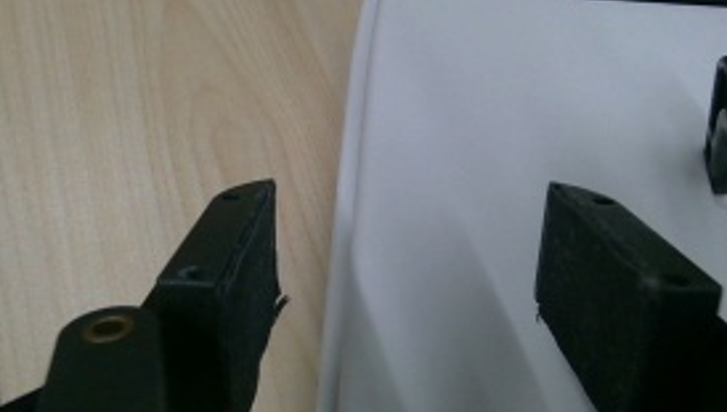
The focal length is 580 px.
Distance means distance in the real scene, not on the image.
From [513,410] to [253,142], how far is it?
100mm

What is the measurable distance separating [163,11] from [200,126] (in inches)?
1.82

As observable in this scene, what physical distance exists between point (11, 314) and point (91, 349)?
0.103 m

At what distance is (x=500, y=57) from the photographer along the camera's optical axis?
5.80 inches

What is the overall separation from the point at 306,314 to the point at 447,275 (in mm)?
42

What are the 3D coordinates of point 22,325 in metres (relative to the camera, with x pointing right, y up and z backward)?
(-0.087, -0.030, -0.146)

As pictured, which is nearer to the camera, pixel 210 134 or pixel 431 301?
pixel 431 301

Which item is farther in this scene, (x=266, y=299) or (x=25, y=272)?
(x=25, y=272)

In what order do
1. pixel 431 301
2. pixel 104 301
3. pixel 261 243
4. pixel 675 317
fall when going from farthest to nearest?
pixel 104 301, pixel 431 301, pixel 261 243, pixel 675 317

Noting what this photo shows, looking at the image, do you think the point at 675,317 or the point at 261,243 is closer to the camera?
the point at 675,317

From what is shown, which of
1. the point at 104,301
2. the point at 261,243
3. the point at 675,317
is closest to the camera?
the point at 675,317

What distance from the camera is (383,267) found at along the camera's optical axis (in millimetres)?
126

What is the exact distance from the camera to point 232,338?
0.245ft

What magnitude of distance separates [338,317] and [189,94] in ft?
0.280

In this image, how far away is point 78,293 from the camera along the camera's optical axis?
15.0cm

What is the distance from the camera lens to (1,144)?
16.5 centimetres

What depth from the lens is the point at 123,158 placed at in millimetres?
165

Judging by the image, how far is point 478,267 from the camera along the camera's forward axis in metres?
0.127

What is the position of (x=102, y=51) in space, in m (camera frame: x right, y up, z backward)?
(-0.083, 0.049, -0.178)

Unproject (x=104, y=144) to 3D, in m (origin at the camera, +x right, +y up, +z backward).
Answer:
(-0.076, 0.018, -0.166)

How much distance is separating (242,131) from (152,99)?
0.100 ft

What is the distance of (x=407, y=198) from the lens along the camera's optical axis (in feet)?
0.434

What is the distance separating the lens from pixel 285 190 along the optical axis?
0.162 meters
